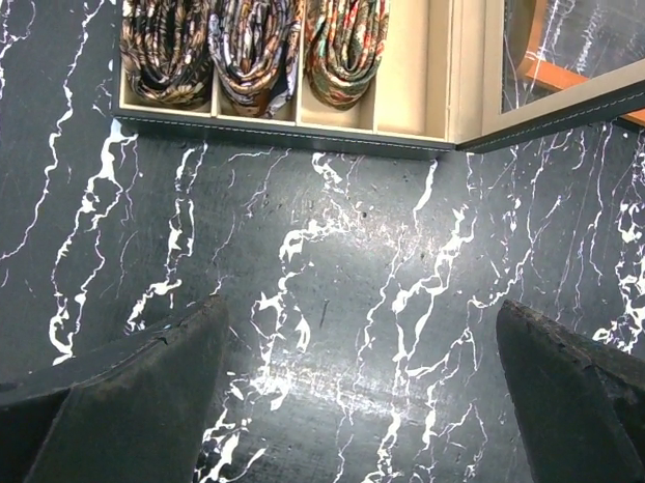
how far the patterned cloth at (347, 23) from gripper fingers
A rough figure will do. Answer in a sentence.
Answer: The patterned cloth at (347, 23) sits 0.25 m from the gripper's fingertips.
